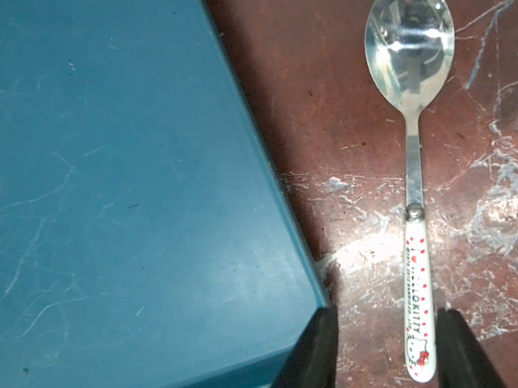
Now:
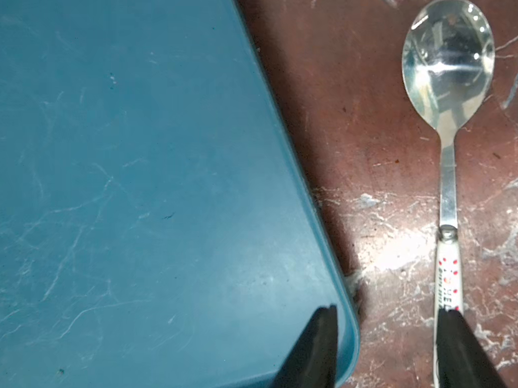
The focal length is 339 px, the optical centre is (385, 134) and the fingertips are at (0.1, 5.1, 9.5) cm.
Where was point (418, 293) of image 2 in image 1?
[388, 275]
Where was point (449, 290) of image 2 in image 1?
[417, 269]
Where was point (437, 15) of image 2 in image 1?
out of view
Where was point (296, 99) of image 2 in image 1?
[261, 84]
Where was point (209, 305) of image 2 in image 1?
[178, 295]
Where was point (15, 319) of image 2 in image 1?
out of view
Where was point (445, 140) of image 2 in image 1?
[410, 122]
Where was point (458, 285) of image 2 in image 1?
[425, 264]
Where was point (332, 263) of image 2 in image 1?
[302, 249]
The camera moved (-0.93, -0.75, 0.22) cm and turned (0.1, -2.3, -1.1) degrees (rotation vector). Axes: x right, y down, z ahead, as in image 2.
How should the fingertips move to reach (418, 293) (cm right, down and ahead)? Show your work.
Same point in image 1: (388, 275)
Lens distortion: small
With the camera's turn undone = (388, 275) rotated by (-0.1, 2.3, 1.1) degrees = (399, 276)
Disparity in x = 399 - 418 = -19 px
Pixels from centre = 399 - 385 = 14 px
Depth = (focal length · move right - pixels from centre · move ahead) / disparity = (339 · (-0.93) - 14 · 0.22) / (-19) = (-315.27 - 3.08) / (-19) = -318.35 / (-19) = 16.8 cm
Right of the camera ≈ 1.6 cm
Down from the camera ≈ 7.3 cm
From the fingertips = (right, down, depth) - fingertips = (1.6, 7.3, 16.8) - (0.1, 5.1, 9.5) = (1.5, 2.2, 7.3) cm
Would the fingertips close on that exact spot? no
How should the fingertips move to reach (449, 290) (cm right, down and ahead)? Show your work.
Same point in image 1: (417, 269)
Lens distortion: small
With the camera's turn undone = (417, 269) rotated by (-0.1, 2.3, 1.1) degrees = (428, 271)
Disparity in x = 428 - 449 = -21 px
Pixels from centre = 428 - 385 = 43 px
Depth = (focal length · move right - pixels from centre · move ahead) / disparity = (339 · (-0.93) - 43 · 0.22) / (-21) = (-315.27 - 9.46) / (-21) = -324.73 / (-21) = 15.5 cm
Right of the camera ≈ 2.9 cm
Down from the camera ≈ 6.6 cm
From the fingertips = (right, down, depth) - fingertips = (2.9, 6.6, 15.5) - (0.1, 5.1, 9.5) = (2.8, 1.5, 6.0) cm
Would the fingertips close on that exact spot? no
